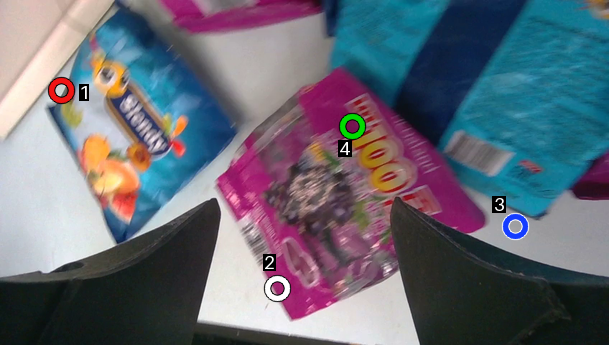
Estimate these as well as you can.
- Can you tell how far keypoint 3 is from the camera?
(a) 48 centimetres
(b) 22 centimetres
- b
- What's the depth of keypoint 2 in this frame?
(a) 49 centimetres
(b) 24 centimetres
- b
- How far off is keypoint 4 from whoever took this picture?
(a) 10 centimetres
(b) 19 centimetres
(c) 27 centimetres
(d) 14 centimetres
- b
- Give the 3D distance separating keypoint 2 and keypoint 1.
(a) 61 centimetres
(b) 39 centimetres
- b
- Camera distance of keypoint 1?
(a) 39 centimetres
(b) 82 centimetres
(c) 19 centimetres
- a
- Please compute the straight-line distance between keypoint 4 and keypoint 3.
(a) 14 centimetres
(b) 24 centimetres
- a
